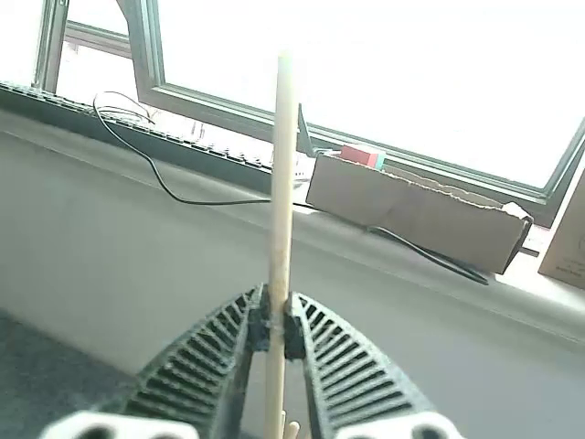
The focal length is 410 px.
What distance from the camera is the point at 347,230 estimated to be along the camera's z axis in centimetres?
37.7

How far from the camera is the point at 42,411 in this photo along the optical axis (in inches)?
16.90

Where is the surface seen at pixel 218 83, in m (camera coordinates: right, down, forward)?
(-0.170, -0.273, 0.827)

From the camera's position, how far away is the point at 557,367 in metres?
0.358

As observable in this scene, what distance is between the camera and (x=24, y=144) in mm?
505

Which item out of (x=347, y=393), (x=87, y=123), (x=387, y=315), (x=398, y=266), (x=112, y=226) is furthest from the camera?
(x=112, y=226)

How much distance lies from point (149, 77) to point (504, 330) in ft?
2.569

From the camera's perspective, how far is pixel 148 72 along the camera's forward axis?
2.741 ft

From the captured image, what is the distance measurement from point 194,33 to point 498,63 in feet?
1.794

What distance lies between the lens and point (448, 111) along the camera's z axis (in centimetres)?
68.8

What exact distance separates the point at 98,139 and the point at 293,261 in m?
0.250

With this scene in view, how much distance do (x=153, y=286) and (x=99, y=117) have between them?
0.646ft

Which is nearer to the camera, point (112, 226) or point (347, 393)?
point (347, 393)

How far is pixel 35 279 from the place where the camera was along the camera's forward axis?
0.545m

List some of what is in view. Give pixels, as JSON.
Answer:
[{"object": "single wooden chopstick", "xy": [282, 184]}]

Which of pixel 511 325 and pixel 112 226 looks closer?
pixel 511 325

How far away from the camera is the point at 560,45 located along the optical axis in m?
0.588

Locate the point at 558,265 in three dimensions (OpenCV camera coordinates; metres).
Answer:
(0.241, 0.043, 0.391)
